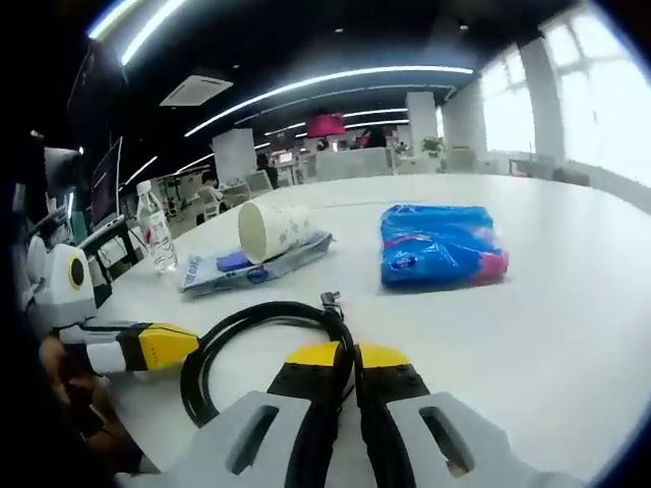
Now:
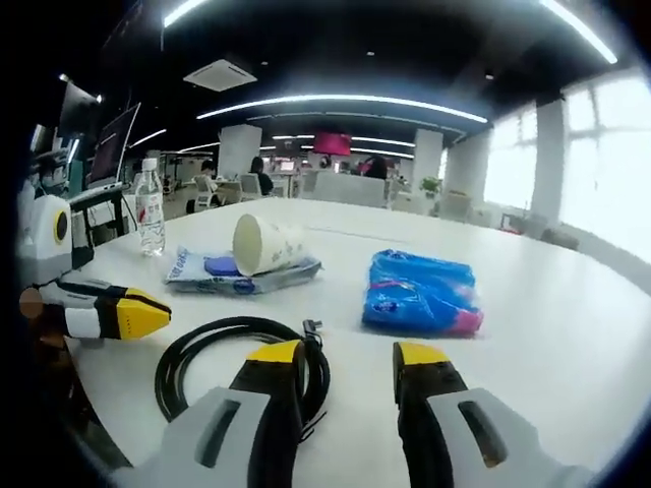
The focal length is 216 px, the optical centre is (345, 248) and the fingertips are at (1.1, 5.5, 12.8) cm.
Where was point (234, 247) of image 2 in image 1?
[241, 240]
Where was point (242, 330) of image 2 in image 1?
[262, 318]
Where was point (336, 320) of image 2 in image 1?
[355, 288]
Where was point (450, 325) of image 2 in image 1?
[475, 272]
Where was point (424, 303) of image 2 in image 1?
[444, 251]
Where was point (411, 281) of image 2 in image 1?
[426, 232]
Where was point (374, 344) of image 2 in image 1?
[398, 303]
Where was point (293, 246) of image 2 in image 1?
[299, 224]
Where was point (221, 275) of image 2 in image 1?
[233, 269]
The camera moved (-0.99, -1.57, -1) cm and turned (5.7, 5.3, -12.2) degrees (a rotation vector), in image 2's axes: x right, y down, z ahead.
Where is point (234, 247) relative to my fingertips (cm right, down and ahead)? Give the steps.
In image 1: (241, 240)
Lens distortion: too large to triangulate
Estimated depth ≈ 24.9 cm
Right of the camera ≈ -14.2 cm
Down from the camera ≈ -0.2 cm
Offset = (right, down, depth) − fingertips = (-14.2, -0.2, 24.9) − (1.1, 5.5, 12.8) = (-15.3, -5.7, 12.1) cm
Between the fingers? no
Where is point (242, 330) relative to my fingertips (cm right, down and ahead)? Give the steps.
In image 1: (262, 318)
Lens distortion: too large to triangulate
Estimated depth ≈ 16.6 cm
Right of the camera ≈ -9.2 cm
Down from the camera ≈ 7.3 cm
Offset = (right, down, depth) − fingertips = (-9.2, 7.3, 16.6) − (1.1, 5.5, 12.8) = (-10.3, 1.8, 3.8) cm
Between the fingers? no
